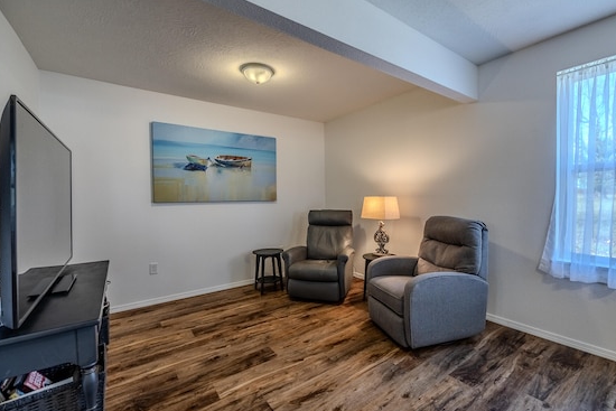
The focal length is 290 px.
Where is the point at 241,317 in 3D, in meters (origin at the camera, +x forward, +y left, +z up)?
(2.87, 0.64, -1.09)

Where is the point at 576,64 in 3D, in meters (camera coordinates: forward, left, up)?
(1.97, -2.00, 1.05)

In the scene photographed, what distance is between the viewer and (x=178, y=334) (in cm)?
258

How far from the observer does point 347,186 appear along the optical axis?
416cm

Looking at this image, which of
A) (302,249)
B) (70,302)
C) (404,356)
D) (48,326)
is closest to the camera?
(48,326)

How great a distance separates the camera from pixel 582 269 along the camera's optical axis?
77.3 inches

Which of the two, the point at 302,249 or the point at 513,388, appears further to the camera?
the point at 302,249

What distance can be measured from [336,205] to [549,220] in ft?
8.74

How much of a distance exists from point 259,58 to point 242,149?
1.54 metres

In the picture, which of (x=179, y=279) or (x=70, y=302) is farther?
(x=179, y=279)

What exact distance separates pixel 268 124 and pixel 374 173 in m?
1.61

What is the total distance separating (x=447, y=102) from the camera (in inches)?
111

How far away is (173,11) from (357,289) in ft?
10.6

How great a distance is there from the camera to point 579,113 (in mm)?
1958

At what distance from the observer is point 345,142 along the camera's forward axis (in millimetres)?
4150

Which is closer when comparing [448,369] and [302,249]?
[448,369]

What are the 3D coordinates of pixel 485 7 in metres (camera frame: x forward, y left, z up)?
(1.74, -1.15, 1.28)

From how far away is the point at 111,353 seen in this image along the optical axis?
2315 mm

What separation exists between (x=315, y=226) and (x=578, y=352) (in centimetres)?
273

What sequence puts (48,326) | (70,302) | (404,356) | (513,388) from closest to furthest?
(48,326) → (70,302) → (513,388) → (404,356)

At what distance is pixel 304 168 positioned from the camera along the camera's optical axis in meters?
4.36

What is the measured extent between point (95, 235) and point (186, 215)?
0.85 metres

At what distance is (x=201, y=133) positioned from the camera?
349 centimetres
